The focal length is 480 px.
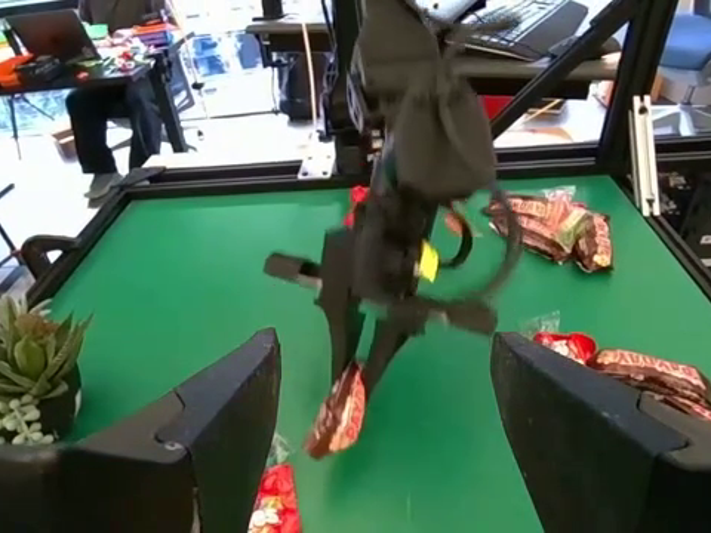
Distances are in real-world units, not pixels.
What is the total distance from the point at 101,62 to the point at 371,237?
199.3cm

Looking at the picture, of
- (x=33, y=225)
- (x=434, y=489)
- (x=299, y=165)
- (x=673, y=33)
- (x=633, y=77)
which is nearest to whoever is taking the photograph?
(x=434, y=489)

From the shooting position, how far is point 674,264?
1.721ft

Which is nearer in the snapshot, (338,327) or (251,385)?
(251,385)

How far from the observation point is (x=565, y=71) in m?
0.62

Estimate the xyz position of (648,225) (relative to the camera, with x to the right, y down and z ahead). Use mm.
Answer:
(343, -48, 582)

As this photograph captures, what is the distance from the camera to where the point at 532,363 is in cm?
8.7

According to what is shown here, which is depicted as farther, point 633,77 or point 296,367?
point 633,77

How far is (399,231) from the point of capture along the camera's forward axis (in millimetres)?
301

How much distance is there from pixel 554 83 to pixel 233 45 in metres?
3.11

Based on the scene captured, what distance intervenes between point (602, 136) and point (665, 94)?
7.765ft

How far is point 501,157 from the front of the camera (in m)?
0.72

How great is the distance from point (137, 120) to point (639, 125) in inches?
81.23

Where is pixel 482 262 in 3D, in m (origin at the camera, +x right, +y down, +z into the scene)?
(0.141, -0.004, 0.548)

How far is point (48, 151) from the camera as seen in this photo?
10.450 ft

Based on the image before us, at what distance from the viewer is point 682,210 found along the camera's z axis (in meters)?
0.71

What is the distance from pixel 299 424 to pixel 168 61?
200.4 centimetres

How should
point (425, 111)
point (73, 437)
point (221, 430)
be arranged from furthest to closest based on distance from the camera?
point (73, 437) > point (425, 111) > point (221, 430)

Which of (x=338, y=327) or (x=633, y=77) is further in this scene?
(x=633, y=77)

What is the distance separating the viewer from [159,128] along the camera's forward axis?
2227mm

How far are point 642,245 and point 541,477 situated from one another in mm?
554

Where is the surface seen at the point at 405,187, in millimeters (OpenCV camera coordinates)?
(29, -47, 286)

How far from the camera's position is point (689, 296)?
48.3 cm
